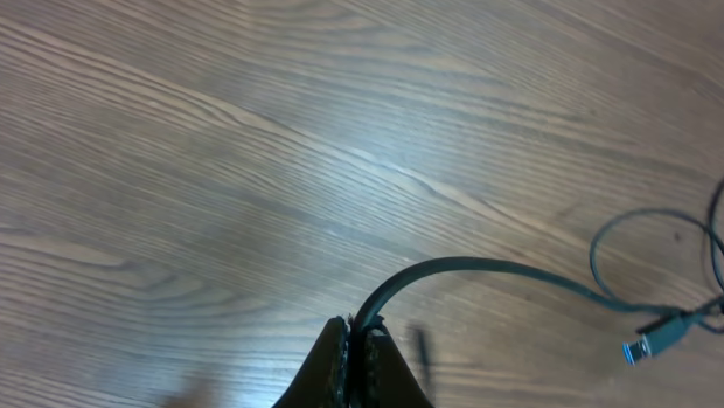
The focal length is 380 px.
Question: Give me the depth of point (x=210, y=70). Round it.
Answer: roughly 0.34m

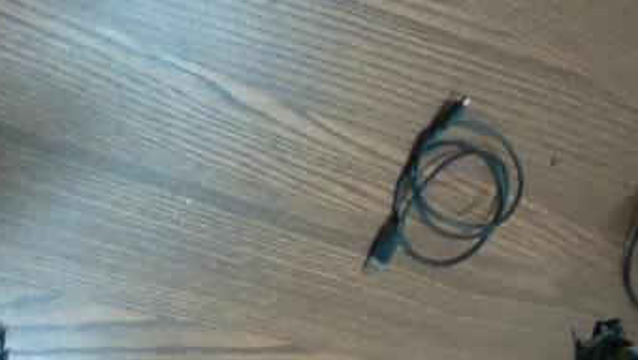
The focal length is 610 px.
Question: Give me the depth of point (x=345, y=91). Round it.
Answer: roughly 0.43m

